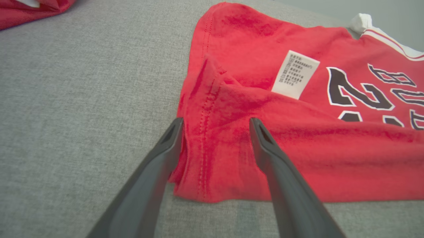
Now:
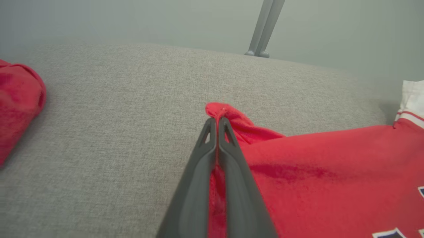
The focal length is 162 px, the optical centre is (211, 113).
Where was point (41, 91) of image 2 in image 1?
out of view
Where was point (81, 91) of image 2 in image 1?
out of view
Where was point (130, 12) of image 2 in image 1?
out of view
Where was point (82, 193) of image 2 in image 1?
[124, 24]
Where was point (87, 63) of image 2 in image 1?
out of view
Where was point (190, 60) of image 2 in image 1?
out of view
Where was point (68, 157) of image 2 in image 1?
[112, 11]
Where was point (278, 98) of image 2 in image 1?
[267, 10]
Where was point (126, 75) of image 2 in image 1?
out of view
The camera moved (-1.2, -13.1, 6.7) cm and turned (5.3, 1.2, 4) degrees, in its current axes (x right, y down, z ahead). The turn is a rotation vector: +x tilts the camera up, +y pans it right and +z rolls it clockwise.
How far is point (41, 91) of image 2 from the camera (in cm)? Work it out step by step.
Match in image 1: out of view, so can't triangulate
Depth by eye ≈ 15.0 cm
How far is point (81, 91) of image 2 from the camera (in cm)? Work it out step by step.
Match in image 1: out of view, so can't triangulate
Depth by eye ≈ 17.7 cm
